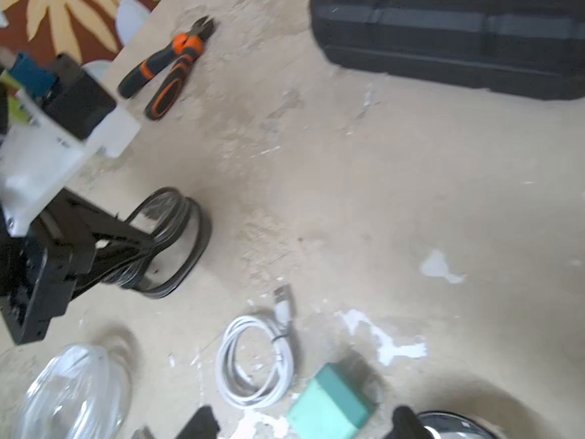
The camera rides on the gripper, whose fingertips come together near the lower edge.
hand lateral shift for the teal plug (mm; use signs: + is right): 17
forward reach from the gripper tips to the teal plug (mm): 85
